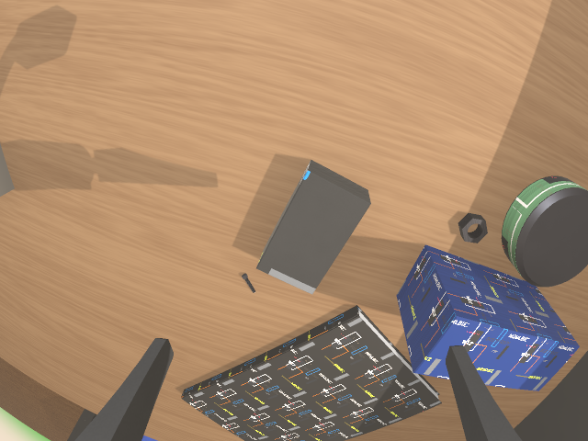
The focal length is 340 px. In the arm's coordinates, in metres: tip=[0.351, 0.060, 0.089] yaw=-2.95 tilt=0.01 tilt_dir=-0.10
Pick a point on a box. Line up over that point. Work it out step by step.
Box: pixel (313, 227)
Spot straight below the gripper: (320, 222)
Error right in the picture ≈ -0.005 m
Error up in the picture ≈ -0.003 m
Picture right, in the arm's axes = (cos(yaw), sin(yaw)) = (cos(-2.95), sin(-2.95)) = (-0.982, -0.190)
Picture up, in the arm's axes = (-sin(yaw), cos(yaw)) = (0.190, -0.982)
Move = error right × picture right + error up × picture up = -0.005 × (-0.982, -0.190) + (-0.003) × (0.190, -0.982) = (0.004, 0.004) m
Target = tip + move = (0.351, 0.060) + (0.004, 0.004) = (0.355, 0.064) m
Distance to move = √(0.004² + 0.004²) = 0.006 m
Lined up before moving (within 0.02 m)? 0.006 < 0.02, so yes
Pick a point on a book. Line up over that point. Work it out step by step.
Book: pixel (317, 386)
Spot straight below the gripper: (320, 222)
Error right in the picture ≈ -0.008 m
Error up in the picture ≈ -0.184 m
Picture right, in the arm's axes = (cos(yaw), sin(yaw)) = (cos(-2.95), sin(-2.95)) = (-0.982, -0.190)
Picture up, in the arm's axes = (-sin(yaw), cos(yaw)) = (0.190, -0.982)
Move = error right × picture right + error up × picture up = -0.008 × (-0.982, -0.190) + (-0.184) × (0.190, -0.982) = (-0.027, 0.182) m
Target = tip + move = (0.351, 0.060) + (-0.027, 0.182) = (0.324, 0.242) m
Distance to move = √((-0.027)² + 0.182²) = 0.184 m
Lined up before moving (within 0.02 m)? 0.184 ≥ 0.02, so no
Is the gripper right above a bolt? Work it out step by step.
Bolt: pixel (248, 282)
Spot straight below the gripper: (320, 222)
Error right in the picture ≈ -0.061 m
Error up in the picture ≈ -0.066 m
Picture right, in the arm's axes = (cos(yaw), sin(yaw)) = (cos(-2.95), sin(-2.95)) = (-0.982, -0.190)
Picture up, in the arm's axes = (-sin(yaw), cos(yaw)) = (0.190, -0.982)
Move = error right × picture right + error up × picture up = -0.061 × (-0.982, -0.190) + (-0.066) × (0.190, -0.982) = (0.047, 0.076) m
Target = tip + move = (0.351, 0.060) + (0.047, 0.076) = (0.398, 0.136) m
Distance to move = √(0.047² + 0.076²) = 0.089 m
Lined up (within 0.02 m)? 0.089 ≥ 0.02, so no
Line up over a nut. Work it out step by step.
Nut: pixel (477, 231)
Spot straight below the gripper: (320, 222)
Error right in the picture ≈ 0.117 m
Error up in the picture ≈ -0.017 m
Picture right, in the arm's axes = (cos(yaw), sin(yaw)) = (cos(-2.95), sin(-2.95)) = (-0.982, -0.190)
Picture up, in the arm's axes = (-sin(yaw), cos(yaw)) = (0.190, -0.982)
Move = error right × picture right + error up × picture up = 0.117 × (-0.982, -0.190) + (-0.017) × (0.190, -0.982) = (-0.118, -0.006) m
Target = tip + move = (0.351, 0.060) + (-0.118, -0.006) = (0.233, 0.054) m
Distance to move = √((-0.118)² + (-0.006)²) = 0.118 m
Lined up before moving (within 0.02 m)? 0.118 ≥ 0.02, so no
